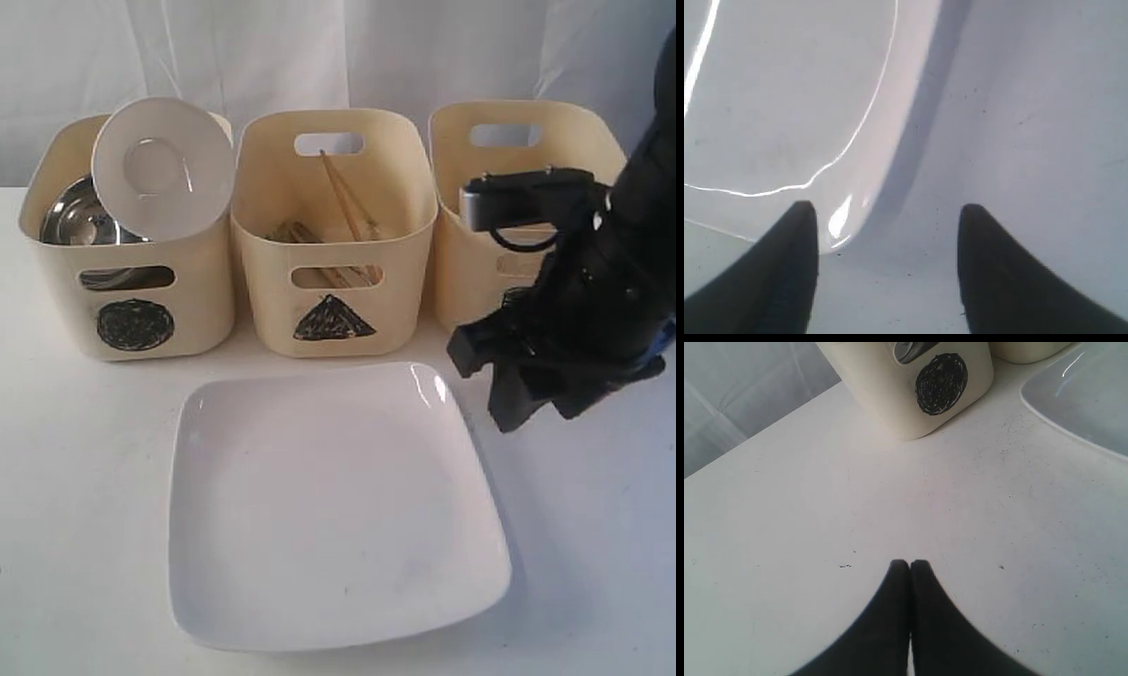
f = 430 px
Prompt: How far is the glossy white square plate at [764, 85] from where the picture was taken?
Response: Roughly 0.253 m.

Prompt: What's the depth to the bare white desk at [1062, 76]?
Response: Roughly 0.241 m.

Prompt: camera to pixel [940, 198] distance pls
Response: Roughly 0.259 m.

Prompt: Need depth of pixel [1027, 66] from the camera.
Response: Roughly 0.242 m.

